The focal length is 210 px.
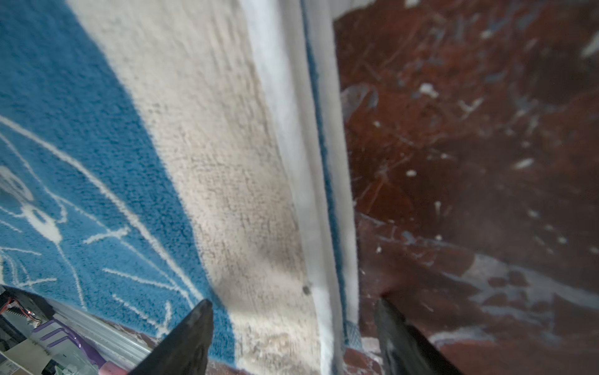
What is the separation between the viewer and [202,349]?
83 millimetres

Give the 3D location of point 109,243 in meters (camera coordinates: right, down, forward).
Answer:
(-0.100, 0.028, 0.115)

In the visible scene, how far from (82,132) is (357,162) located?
0.098 meters

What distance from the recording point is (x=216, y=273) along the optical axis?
9.9 centimetres

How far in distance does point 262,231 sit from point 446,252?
0.214 ft

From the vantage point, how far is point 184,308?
5.05 inches

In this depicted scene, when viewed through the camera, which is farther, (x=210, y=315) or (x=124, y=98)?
(x=210, y=315)

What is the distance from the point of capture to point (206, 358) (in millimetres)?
86

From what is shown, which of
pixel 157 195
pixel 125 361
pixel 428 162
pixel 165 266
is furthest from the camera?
pixel 125 361

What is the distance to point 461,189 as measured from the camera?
2.44 inches

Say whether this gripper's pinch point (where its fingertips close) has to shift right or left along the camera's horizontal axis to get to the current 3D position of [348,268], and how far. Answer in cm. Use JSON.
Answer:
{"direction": "right", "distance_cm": 2.5}

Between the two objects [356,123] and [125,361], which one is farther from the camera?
[125,361]

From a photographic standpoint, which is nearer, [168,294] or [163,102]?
[163,102]

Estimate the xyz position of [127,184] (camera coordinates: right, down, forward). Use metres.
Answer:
(-0.067, -0.002, 0.085)

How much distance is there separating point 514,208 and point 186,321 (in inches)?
4.41

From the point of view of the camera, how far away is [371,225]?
0.077 m

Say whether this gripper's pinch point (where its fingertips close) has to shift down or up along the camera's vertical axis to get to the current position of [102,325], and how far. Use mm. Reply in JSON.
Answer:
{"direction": "down", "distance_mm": 116}

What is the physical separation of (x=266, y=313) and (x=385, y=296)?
0.185 feet

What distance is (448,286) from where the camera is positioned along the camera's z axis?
0.078 meters

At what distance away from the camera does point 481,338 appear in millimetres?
84

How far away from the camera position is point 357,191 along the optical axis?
0.240ft

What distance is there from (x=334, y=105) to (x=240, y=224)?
0.053 m

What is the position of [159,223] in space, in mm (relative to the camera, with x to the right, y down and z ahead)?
(-59, 15, 95)

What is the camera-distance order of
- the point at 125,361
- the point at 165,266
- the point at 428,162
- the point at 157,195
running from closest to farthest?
the point at 428,162 → the point at 157,195 → the point at 165,266 → the point at 125,361

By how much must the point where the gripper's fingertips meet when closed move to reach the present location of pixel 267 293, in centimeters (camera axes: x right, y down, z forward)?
(-1.0, -0.6, 0.1)

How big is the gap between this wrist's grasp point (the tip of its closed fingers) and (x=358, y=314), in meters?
0.035

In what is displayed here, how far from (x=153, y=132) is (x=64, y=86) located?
0.105 ft
